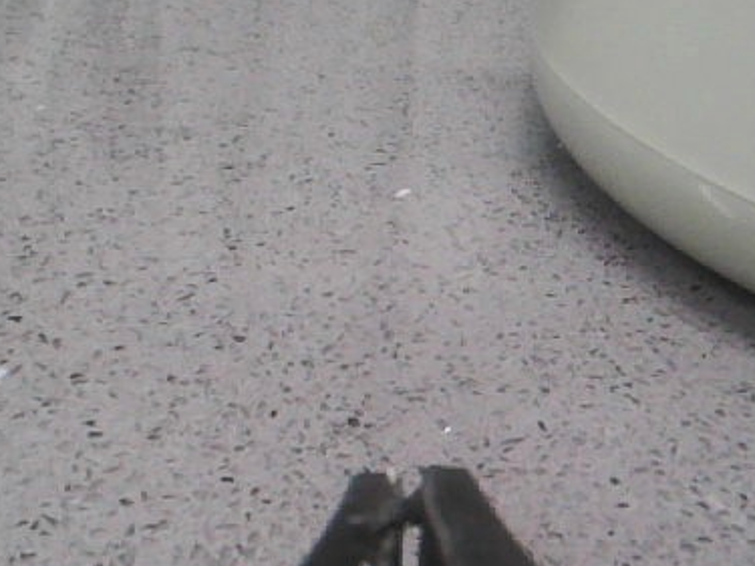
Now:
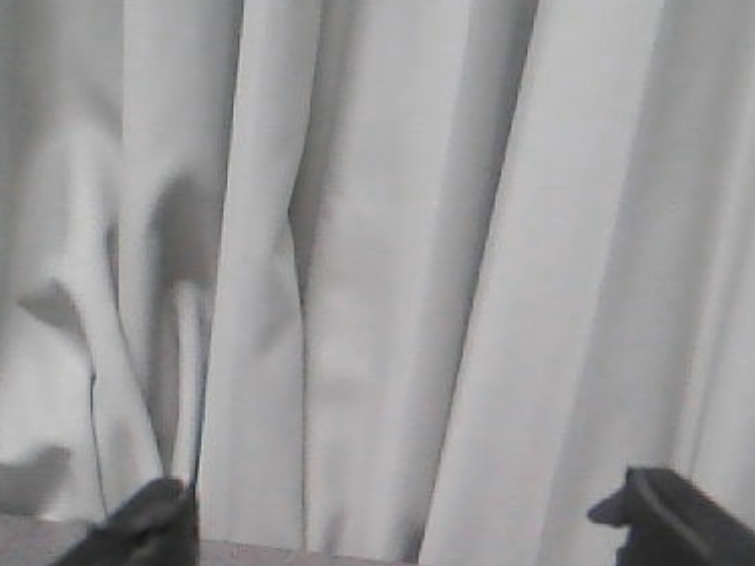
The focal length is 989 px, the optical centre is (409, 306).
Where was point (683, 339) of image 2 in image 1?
out of view
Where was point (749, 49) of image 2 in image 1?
out of view
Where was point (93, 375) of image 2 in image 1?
out of view
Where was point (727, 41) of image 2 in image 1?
out of view
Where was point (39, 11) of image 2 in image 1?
out of view
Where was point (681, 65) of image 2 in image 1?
out of view
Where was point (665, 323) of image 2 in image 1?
out of view
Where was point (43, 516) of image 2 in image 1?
out of view
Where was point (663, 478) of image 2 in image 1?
on the gripper
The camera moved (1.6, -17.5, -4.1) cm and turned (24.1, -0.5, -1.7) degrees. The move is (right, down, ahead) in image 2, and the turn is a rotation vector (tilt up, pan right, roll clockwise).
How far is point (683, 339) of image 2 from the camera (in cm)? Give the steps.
Same point in image 1: out of view, so can't triangulate
Estimated depth ≈ 67.7 cm
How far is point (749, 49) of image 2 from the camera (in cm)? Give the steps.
Same point in image 1: out of view, so can't triangulate
Estimated depth ≈ 63.7 cm
